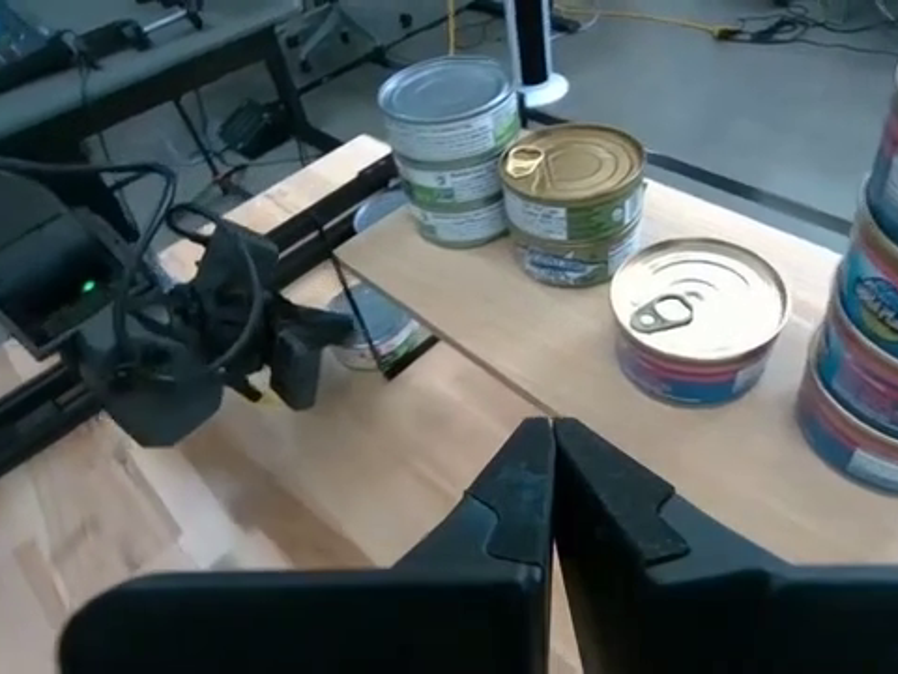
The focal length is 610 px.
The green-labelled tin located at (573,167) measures 3.1 inches across.
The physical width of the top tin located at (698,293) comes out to 3.5 inches.
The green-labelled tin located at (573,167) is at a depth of 14.0 inches.
